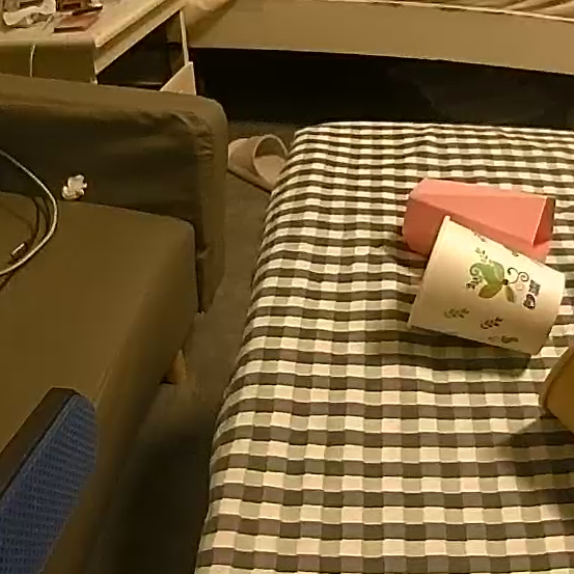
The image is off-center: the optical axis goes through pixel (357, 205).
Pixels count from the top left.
Question: Write the position of the white paper cup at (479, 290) relative to the camera as x, y, z, in m, using the axes x right, y up, z forward.
Answer: (0.080, -0.039, 0.352)

